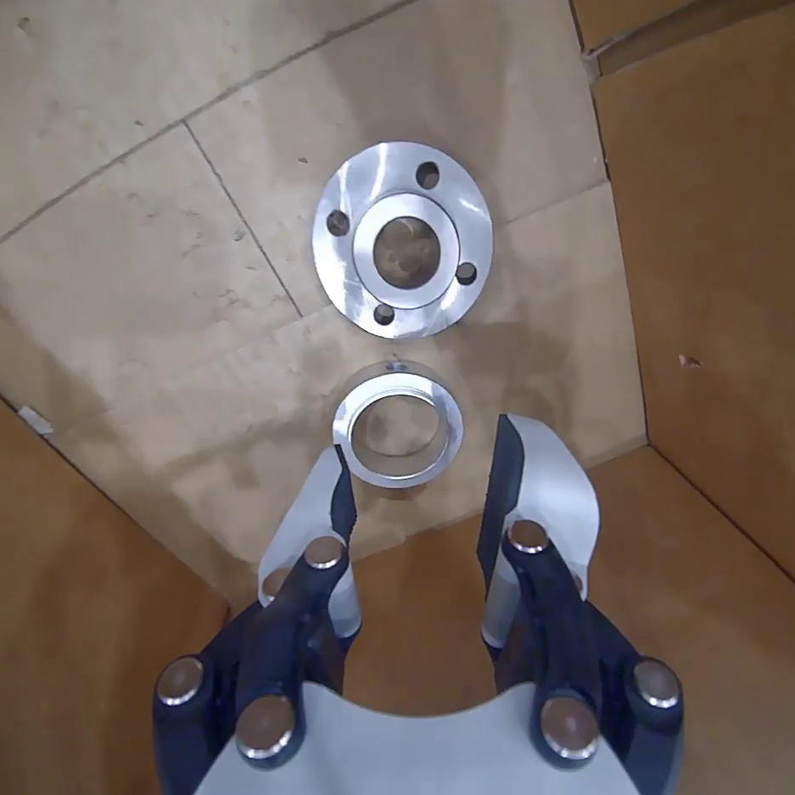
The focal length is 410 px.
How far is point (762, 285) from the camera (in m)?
0.086
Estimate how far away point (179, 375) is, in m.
0.144
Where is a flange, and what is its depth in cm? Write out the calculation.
Location: (401, 221)
Edge pixels: (402, 142), (402, 337)
Apparent size = 337 − 142 = 195 px
Actual size ≈ 5.7 cm
Distance from the camera = focal length × actual size / apparent size = 410 × 5.7 / 195 = 12.0 cm
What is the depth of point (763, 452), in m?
0.111
